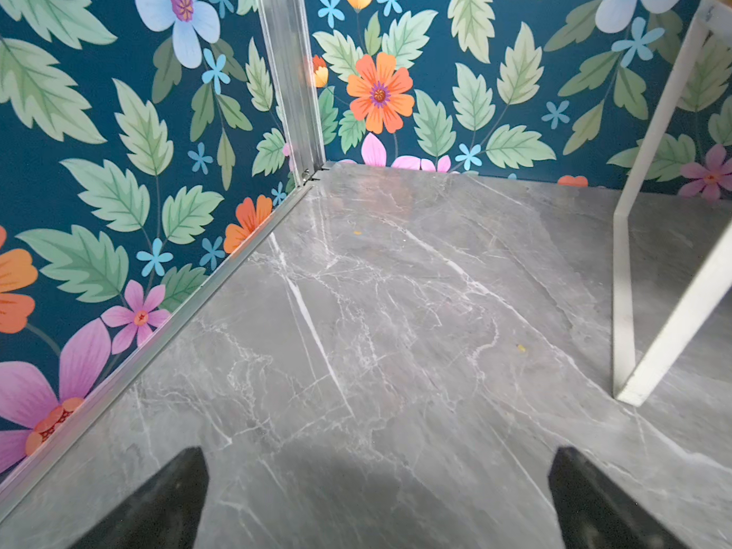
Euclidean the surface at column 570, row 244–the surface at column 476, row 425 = 195 mm
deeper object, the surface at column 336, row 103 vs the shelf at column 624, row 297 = The surface at column 336, row 103
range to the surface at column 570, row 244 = 307 mm
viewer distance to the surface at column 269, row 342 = 255 mm
